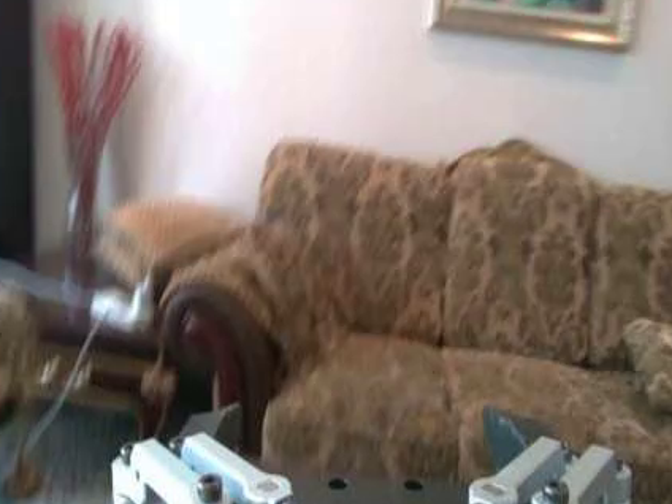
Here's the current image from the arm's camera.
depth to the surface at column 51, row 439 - 195 centimeters
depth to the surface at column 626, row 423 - 142 centimeters
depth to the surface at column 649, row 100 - 207 centimeters
